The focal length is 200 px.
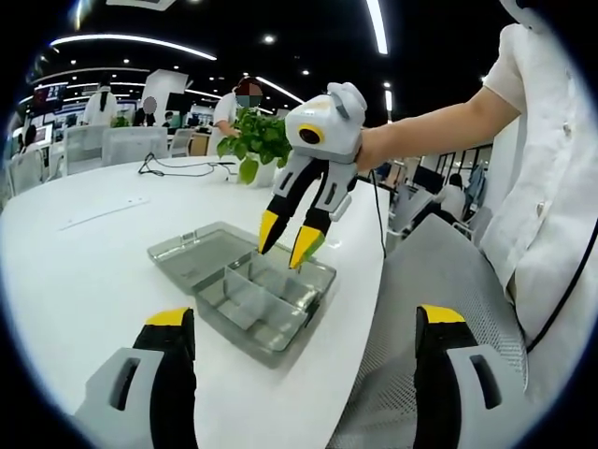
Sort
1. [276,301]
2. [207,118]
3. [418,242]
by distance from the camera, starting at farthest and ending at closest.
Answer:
[207,118], [418,242], [276,301]

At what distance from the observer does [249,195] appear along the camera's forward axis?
2.019ft

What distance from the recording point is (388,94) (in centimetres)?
352.4

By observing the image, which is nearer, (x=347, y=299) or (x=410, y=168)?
(x=347, y=299)

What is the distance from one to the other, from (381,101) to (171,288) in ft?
17.546

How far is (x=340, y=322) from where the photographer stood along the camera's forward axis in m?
0.239

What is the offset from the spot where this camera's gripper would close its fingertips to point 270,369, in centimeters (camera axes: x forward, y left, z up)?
(4.2, 3.7, -8.8)

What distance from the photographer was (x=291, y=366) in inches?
6.53

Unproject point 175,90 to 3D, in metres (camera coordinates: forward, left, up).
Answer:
(3.461, 3.380, 3.512)

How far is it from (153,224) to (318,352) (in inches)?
14.87

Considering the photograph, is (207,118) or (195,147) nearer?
(195,147)

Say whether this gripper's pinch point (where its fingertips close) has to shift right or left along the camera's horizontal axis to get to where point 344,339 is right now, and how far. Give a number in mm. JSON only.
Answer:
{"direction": "right", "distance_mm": 48}

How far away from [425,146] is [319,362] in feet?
1.023

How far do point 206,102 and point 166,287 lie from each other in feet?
19.596

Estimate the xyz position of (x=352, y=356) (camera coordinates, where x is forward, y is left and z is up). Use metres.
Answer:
(0.189, -0.058, -0.158)

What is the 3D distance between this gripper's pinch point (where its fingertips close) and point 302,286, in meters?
0.178

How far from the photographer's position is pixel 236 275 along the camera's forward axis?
0.683 ft

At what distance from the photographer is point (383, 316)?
0.861 ft

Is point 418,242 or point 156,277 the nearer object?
point 156,277

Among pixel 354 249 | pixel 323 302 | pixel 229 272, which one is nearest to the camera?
pixel 229 272

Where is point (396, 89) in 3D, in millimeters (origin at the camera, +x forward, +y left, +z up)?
(3240, -2061, 2959)

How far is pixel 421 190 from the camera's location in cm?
136.6

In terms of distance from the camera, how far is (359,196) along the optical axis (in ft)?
3.423

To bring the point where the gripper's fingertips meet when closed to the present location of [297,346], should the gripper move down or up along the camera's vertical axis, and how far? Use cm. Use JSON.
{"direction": "down", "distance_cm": 8.1}

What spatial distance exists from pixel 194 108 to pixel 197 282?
5.859 m

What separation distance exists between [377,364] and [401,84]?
4.643 meters

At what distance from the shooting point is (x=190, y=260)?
23.9 cm
